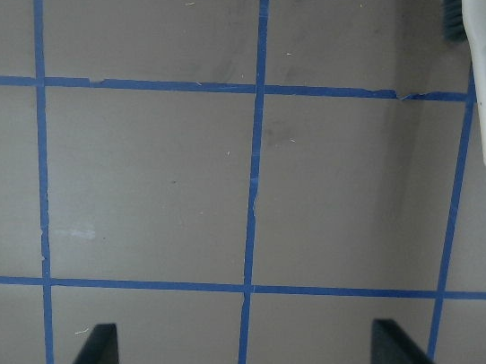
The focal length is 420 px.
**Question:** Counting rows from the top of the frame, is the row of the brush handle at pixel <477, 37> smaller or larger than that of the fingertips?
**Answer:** smaller

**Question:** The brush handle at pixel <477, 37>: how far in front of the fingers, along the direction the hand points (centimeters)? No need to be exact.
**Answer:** 27 cm

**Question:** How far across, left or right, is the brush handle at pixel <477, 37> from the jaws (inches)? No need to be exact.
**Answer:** 10 in to the right

